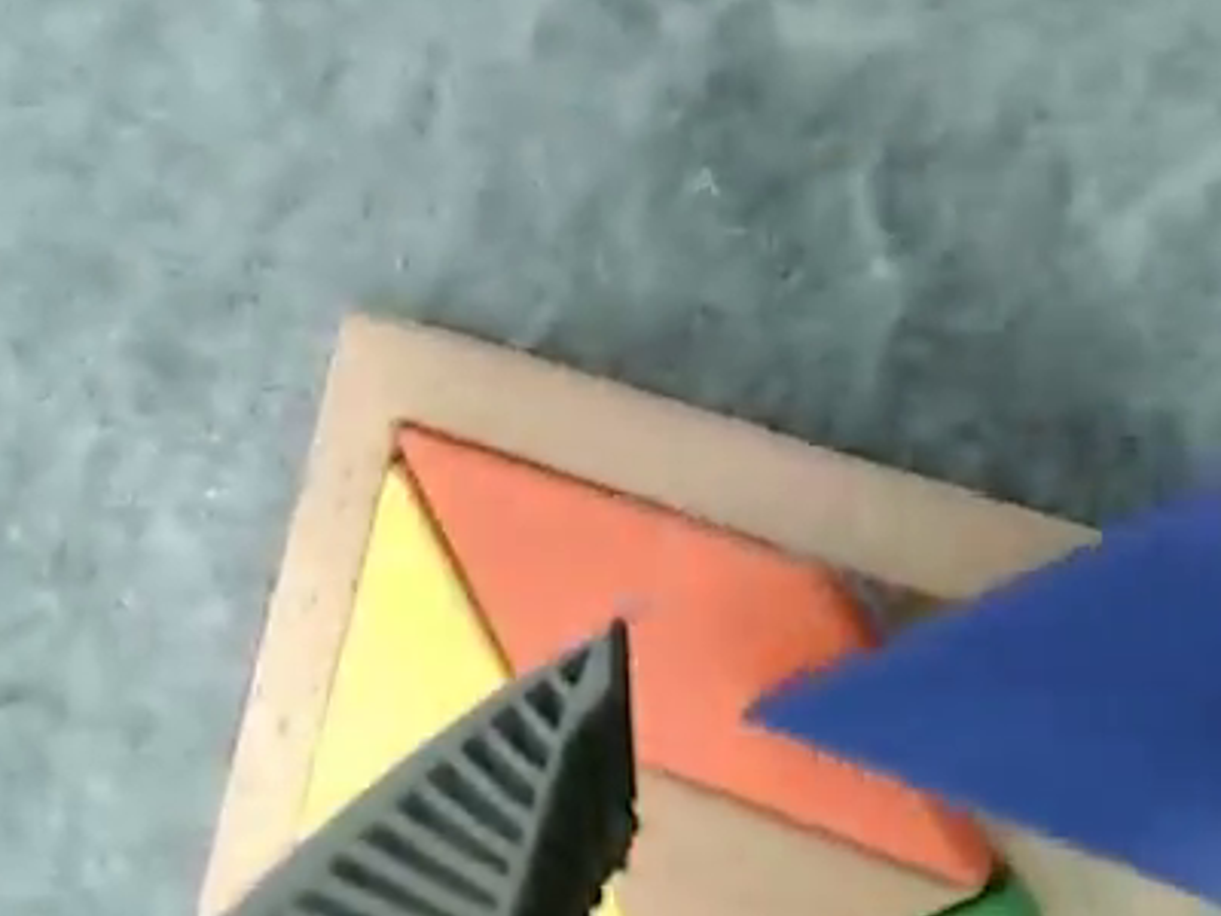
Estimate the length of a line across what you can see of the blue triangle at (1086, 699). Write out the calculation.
Real size ~ 3.0 cm
Edge pixels: (1037, 828), (1158, 515)
Size in pixels = sqrt((1158 - 1037)**2 + (828 - 515)**2) = 336 px
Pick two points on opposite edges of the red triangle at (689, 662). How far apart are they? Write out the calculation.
Real size ~ 2.7 cm
Edge pixels: (650, 765), (739, 537)
Size in pixels = sqrt((739 - 650)**2 + (765 - 537)**2) = 245 px
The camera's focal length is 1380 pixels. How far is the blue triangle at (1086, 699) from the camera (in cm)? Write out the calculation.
Distance from the camera = focal length * real size / size in pixels = 1380 * 3.0 / 336 = 12.3 cm
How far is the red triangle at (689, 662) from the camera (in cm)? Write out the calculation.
Distance from the camera = focal length * real size / size in pixels = 1380 * 2.7 / 245 = 15.2 cm
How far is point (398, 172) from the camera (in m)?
0.146
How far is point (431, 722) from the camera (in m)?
0.155
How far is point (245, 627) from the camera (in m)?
0.165
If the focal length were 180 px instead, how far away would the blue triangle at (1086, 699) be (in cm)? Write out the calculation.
Distance from the camera = focal length * real size / size in pixels = 180 * 3.0 / 336 = 1.6 cm
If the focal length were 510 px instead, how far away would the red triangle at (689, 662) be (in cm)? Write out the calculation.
Distance from the camera = focal length * real size / size in pixels = 510 * 2.7 / 245 = 5.6 cm
